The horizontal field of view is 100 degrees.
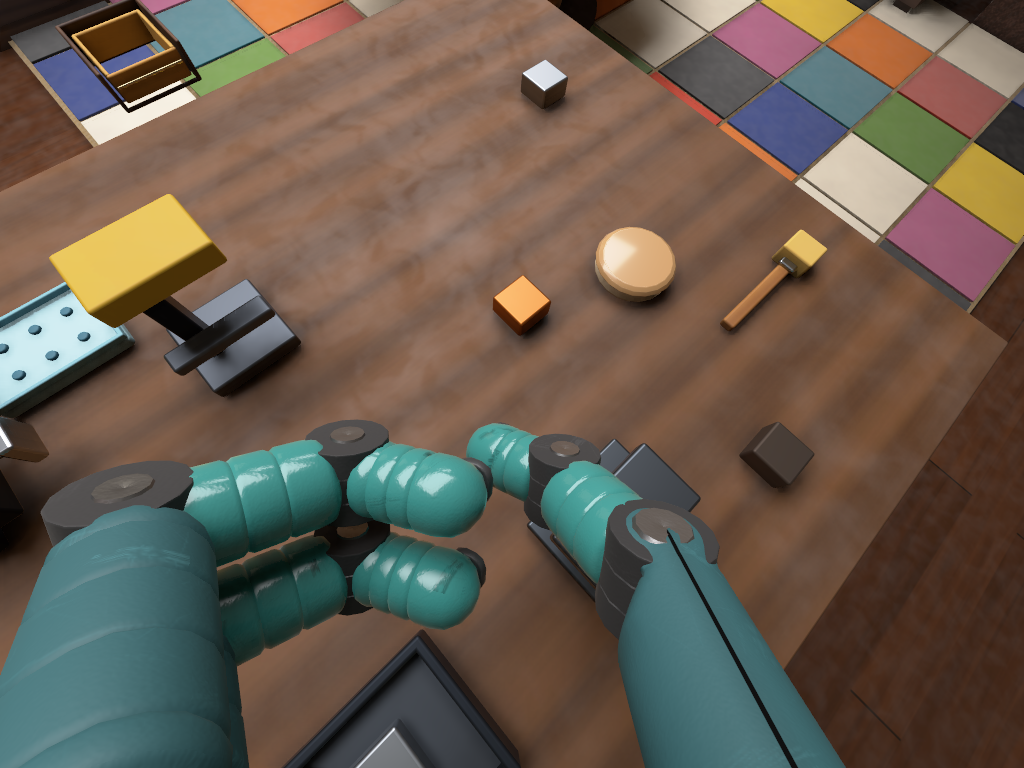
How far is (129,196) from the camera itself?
1.076 ft

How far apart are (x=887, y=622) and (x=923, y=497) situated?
13.67 inches

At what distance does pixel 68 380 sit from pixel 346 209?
21.2cm

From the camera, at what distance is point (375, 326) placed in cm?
30.5

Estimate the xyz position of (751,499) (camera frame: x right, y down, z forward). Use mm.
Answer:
(155, 75, 280)

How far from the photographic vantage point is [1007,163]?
1.560 meters

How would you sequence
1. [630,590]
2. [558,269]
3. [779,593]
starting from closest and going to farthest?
1. [630,590]
2. [779,593]
3. [558,269]

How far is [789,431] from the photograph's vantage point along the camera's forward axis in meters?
0.279

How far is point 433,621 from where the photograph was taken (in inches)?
3.35

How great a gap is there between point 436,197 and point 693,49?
6.186ft

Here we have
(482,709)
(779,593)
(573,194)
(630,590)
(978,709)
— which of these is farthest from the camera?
(978,709)

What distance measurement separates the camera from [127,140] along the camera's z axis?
34.6 centimetres

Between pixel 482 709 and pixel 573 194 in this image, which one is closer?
pixel 482 709

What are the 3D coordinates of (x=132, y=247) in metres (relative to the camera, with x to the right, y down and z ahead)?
(-0.178, -0.064, 0.203)

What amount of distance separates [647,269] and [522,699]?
0.930ft

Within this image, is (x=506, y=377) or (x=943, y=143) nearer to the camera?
(x=506, y=377)

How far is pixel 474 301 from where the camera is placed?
1.039ft

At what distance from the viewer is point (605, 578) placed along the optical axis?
3.24 inches

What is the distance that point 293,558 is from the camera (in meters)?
0.085

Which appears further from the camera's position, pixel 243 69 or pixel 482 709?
pixel 243 69

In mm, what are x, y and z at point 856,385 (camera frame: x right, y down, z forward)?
(250, 1, 314)

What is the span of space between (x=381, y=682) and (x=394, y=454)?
196 millimetres

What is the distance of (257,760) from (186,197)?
37.2 centimetres
